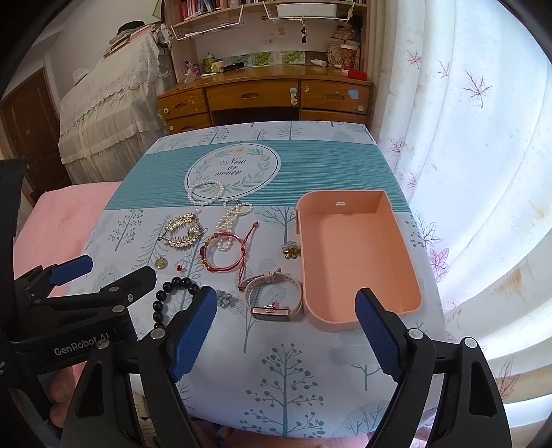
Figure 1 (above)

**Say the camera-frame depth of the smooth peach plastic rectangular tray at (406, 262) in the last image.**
~22 centimeters

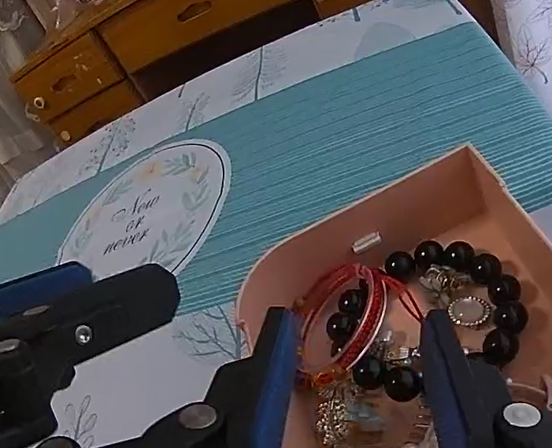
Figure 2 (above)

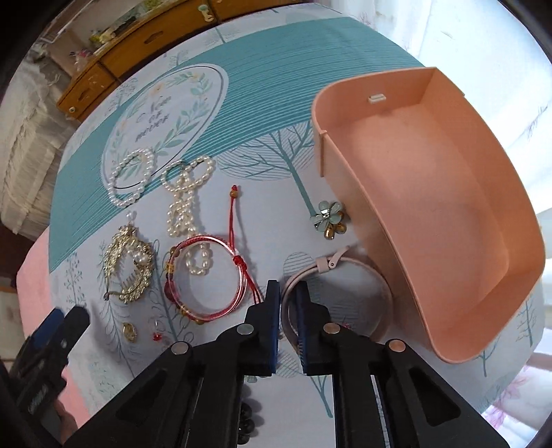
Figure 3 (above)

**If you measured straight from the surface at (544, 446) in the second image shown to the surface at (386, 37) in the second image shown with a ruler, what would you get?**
~43 centimeters

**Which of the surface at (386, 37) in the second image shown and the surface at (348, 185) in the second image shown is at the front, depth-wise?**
the surface at (348, 185) in the second image shown

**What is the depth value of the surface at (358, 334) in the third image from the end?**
~21 centimeters

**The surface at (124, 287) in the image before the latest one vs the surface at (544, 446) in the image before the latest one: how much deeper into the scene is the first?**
~7 centimeters

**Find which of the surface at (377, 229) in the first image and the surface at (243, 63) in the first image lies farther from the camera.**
the surface at (243, 63) in the first image

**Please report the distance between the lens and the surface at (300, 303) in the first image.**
~24 centimeters

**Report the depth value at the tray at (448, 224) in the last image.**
~12 centimeters

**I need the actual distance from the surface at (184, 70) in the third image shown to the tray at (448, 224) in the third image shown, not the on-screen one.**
~36 centimeters

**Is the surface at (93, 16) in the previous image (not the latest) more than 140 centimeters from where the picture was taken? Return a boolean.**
false

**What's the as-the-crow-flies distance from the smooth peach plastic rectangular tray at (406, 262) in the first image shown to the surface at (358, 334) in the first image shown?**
~10 centimeters

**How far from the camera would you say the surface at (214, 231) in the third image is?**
~15 centimeters

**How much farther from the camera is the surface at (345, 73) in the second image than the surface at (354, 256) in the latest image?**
28 centimeters

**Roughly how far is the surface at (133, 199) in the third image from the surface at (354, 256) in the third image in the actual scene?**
~20 centimeters

